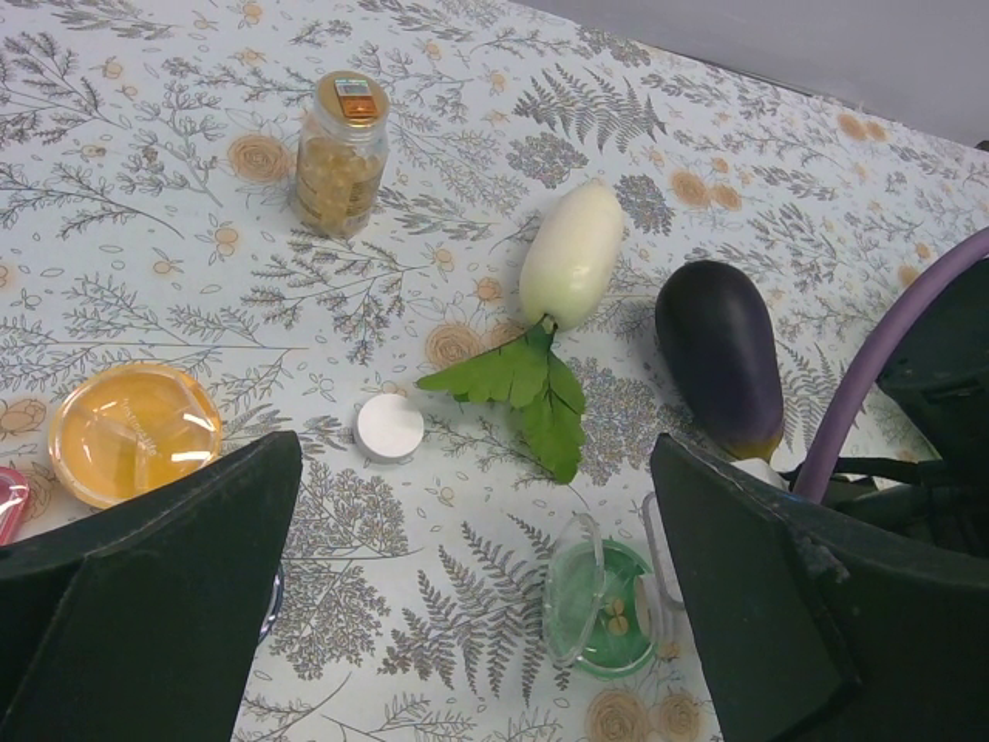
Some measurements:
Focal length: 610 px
### Would the hand remain short of the green leaf at column 510, row 374 following a 0.3 m forward move along its axis?
No

### You're trying to reach the green leaf at column 510, row 374. Move left or right?
That's right.

### For the next grasp on the white cap at column 390, row 432, shift left or shift right?
Going by the photo, left.

### Would a 0.18 m advance of the TCP along its approach vector fall short of the white cap at column 390, row 432?
No

